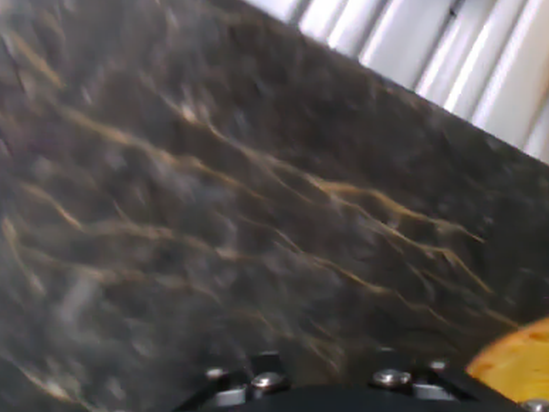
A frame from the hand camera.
The distance from the camera to point x=126, y=46 is 0.332 meters.
Point x=180, y=303 appears at a camera distance of 0.330 meters.
Measured from the camera, point x=214, y=172 is 0.336 meters away.
The depth of point x=294, y=81 is 0.346 meters.
The depth of point x=138, y=291 is 0.327 meters.
Point x=324, y=165 lies at roughly 0.346 meters from the camera.
